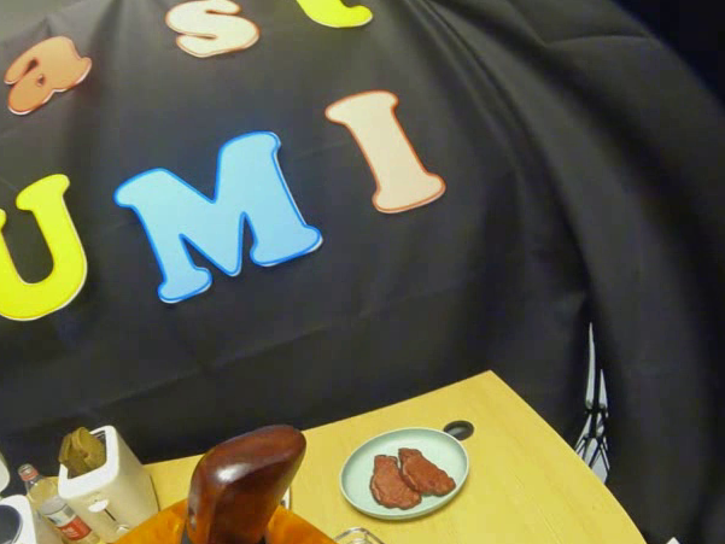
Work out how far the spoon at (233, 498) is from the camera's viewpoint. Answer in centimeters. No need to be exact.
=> Roughly 7 centimeters from the viewpoint.
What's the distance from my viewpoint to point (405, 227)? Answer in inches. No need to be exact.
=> Maybe 31 inches.
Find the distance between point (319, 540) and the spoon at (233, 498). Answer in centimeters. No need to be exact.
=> They're about 4 centimeters apart.
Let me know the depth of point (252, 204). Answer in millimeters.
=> 705 millimeters from the camera.
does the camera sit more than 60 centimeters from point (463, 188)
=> Yes.
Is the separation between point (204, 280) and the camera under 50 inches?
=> Yes.
